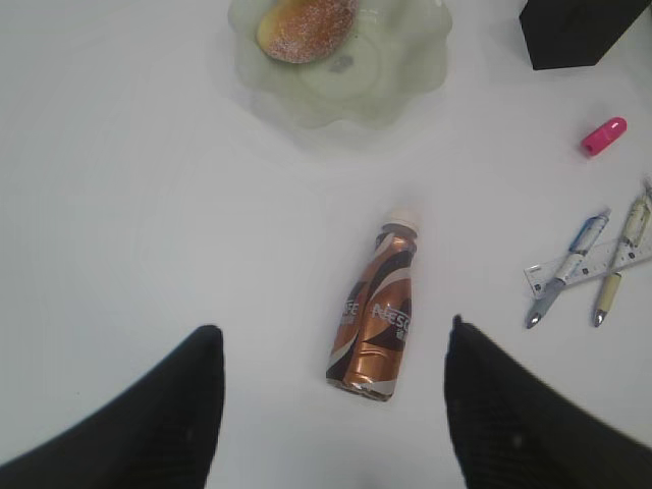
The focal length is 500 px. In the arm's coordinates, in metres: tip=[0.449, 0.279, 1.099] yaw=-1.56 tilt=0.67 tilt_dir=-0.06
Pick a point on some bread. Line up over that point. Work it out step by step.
Bread: pixel (302, 31)
Going straight down, the gripper lands at: (305, 378)
Gap right in the image: about -0.014 m
Gap up in the image: about 0.320 m
Image right, in the arm's axes = (cos(yaw), sin(yaw)) = (cos(-1.56), sin(-1.56)) = (0.011, -1.000)
Image up, in the arm's axes = (-sin(yaw), cos(yaw)) = (1.000, 0.011)
Move = gap right * image right + gap up * image up = -0.014 * (0.011, -1.000) + 0.320 * (1.000, 0.011) = (0.320, 0.018) m
New position = tip + move = (0.449, 0.279) + (0.320, 0.018) = (0.769, 0.297) m
Length of the move = sqrt(0.320^2 + 0.018^2) = 0.321 m
Already lined up (within 0.02 m)? 0.321 >= 0.02, so no
